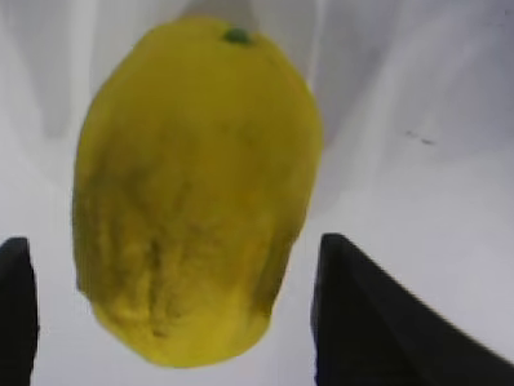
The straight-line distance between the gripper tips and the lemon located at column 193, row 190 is 1.2 in.
